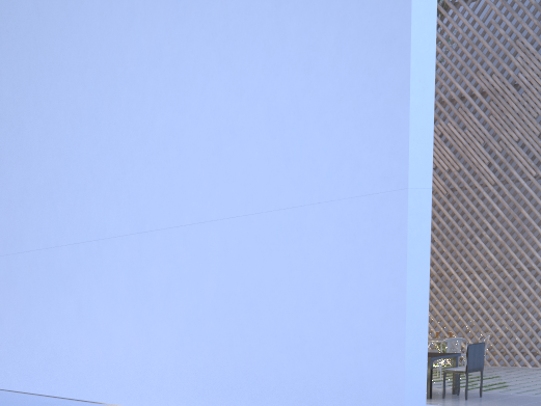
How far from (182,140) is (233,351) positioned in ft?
4.90

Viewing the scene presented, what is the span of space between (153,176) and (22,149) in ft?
7.37

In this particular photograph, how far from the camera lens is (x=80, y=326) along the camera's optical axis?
8243 millimetres

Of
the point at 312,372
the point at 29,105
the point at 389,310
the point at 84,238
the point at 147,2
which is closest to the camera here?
the point at 389,310

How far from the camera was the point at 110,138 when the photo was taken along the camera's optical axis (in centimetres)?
768

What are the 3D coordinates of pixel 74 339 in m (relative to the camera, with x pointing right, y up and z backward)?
(-1.83, -1.13, -8.35)

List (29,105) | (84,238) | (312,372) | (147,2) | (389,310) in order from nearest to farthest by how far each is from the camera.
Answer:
(389,310)
(312,372)
(147,2)
(84,238)
(29,105)

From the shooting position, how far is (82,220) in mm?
8104

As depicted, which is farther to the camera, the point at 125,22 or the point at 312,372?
the point at 125,22

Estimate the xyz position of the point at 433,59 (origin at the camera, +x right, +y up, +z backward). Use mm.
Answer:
(846, 665, -5410)

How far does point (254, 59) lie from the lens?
6285 millimetres

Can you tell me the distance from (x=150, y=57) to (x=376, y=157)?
2.39 m

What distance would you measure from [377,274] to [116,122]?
119 inches

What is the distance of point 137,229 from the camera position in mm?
7412

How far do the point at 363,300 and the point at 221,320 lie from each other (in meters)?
1.44

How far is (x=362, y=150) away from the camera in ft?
18.1

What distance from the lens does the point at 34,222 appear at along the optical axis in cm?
883

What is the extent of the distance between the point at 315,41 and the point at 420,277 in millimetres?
1482

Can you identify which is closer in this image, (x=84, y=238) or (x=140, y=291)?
(x=140, y=291)

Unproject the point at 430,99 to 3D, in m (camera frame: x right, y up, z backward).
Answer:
(0.84, 0.49, -5.39)

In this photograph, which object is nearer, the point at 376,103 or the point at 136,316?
the point at 376,103

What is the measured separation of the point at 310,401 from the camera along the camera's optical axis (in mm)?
5794

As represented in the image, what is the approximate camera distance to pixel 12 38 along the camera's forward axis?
29.3 feet
